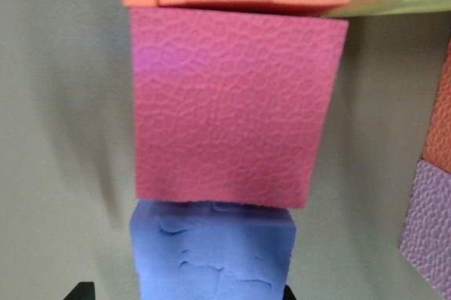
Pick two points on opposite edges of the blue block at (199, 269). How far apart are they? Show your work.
Real size ~ 5.7 cm
Edge pixels: (135, 267), (288, 272)
Apparent size = sqrt((288 - 135)**2 + (272 - 267)**2) = 153 px
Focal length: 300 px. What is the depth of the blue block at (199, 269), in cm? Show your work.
Distance from the camera = focal length * real size / apparent size = 300 * 5.7 / 153 = 11.2 cm
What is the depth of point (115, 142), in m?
0.156
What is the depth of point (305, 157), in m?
0.096
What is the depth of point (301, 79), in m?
0.087
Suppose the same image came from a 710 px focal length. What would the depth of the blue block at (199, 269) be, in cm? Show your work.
Distance from the camera = focal length * real size / apparent size = 710 * 5.7 / 153 = 26.5 cm
